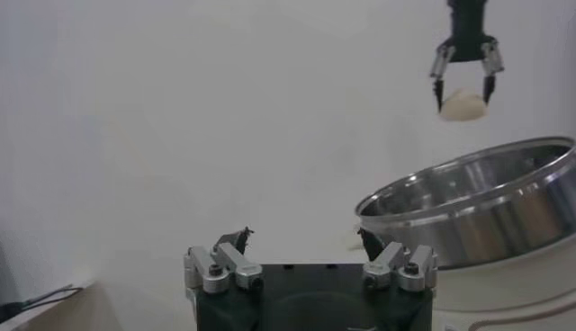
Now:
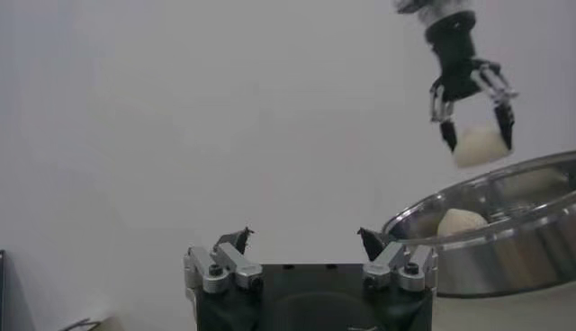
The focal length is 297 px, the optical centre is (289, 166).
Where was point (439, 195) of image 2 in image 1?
[413, 177]
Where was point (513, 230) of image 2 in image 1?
[473, 208]
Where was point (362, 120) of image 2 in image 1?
[344, 101]
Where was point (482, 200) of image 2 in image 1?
[452, 182]
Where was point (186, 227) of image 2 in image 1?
[166, 201]
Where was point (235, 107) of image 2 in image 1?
[217, 82]
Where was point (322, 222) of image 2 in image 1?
[301, 200]
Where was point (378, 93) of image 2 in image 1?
[361, 74]
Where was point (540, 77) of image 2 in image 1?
[517, 67]
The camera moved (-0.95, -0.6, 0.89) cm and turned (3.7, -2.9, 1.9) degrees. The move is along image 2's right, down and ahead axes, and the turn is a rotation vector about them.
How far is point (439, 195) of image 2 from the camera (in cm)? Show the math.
Match in image 1: (413, 177)
Lens distortion: small
Corrected for the turn = (413, 177) rotated by (-3.7, 2.9, -1.9) degrees = (432, 192)
Parallax in x = 432 − 439 = -7 px, too small to triangulate
Estimated depth ≈ 54.1 cm
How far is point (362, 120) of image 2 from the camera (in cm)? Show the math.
Match in image 1: (344, 101)
Lens distortion: small
Corrected for the turn = (344, 101) rotated by (-3.7, 2.9, -1.9) degrees = (357, 118)
Parallax in x = 357 − 362 = -5 px, too small to triangulate
Estimated depth ≈ 69.7 cm
